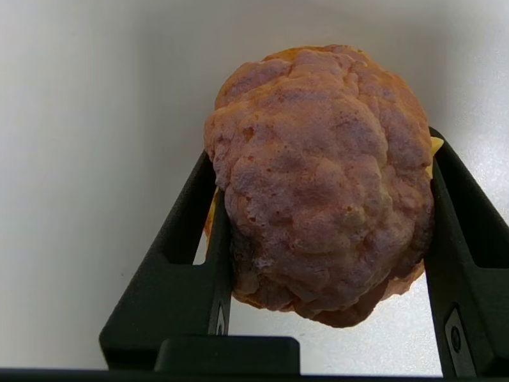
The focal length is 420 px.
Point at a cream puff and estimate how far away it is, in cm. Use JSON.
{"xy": [321, 184], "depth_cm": 9.6}
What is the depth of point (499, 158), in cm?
15.0
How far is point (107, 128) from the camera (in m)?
0.144
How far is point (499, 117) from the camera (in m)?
0.146
